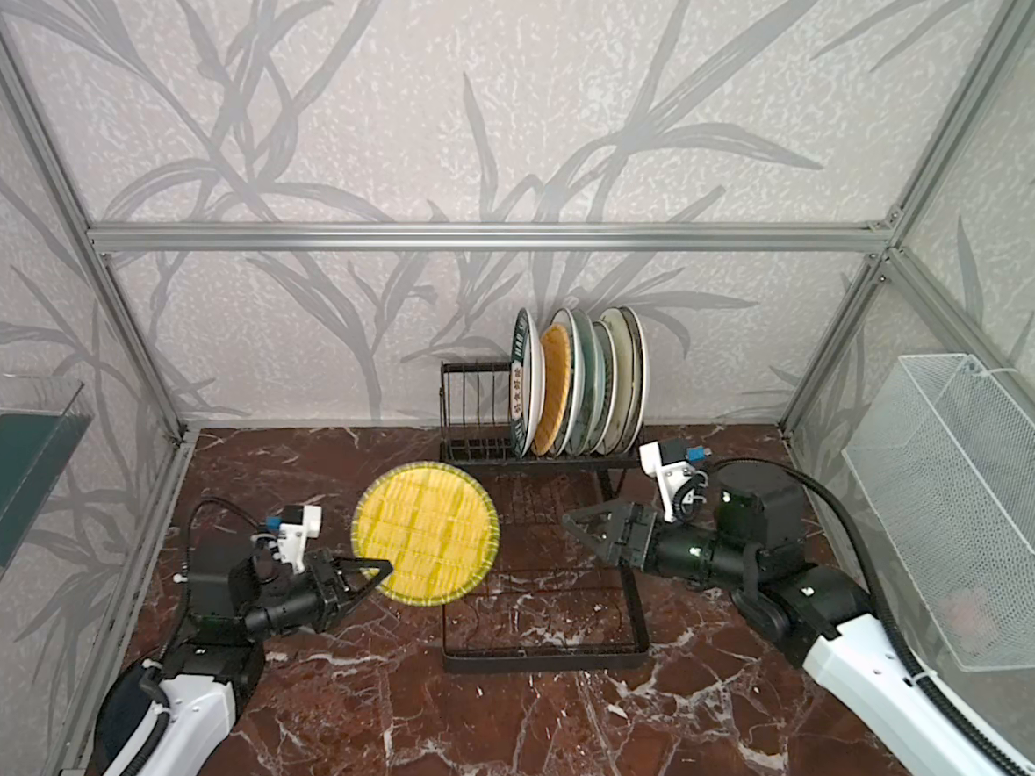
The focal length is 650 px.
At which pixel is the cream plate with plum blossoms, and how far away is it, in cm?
(632, 358), 79.2 cm
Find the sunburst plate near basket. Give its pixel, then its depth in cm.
(614, 315), 84.8 cm
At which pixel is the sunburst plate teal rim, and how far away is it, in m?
(633, 324), 0.811 m
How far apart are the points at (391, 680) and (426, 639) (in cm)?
7.9
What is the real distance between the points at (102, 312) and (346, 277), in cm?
39.8
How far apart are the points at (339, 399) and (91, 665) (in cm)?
61.2
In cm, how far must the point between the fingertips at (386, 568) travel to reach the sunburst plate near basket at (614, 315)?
44.0
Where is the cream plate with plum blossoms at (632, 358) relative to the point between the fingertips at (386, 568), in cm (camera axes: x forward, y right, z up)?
1.4, 30.0, 25.6
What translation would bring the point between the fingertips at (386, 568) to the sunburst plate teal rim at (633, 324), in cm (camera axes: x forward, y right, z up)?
3.2, 30.6, 30.2
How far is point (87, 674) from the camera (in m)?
0.987
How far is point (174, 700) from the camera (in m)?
0.560
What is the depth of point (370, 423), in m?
1.287
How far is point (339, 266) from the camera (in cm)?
103.5
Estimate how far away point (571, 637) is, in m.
0.972
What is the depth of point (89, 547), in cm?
101.8
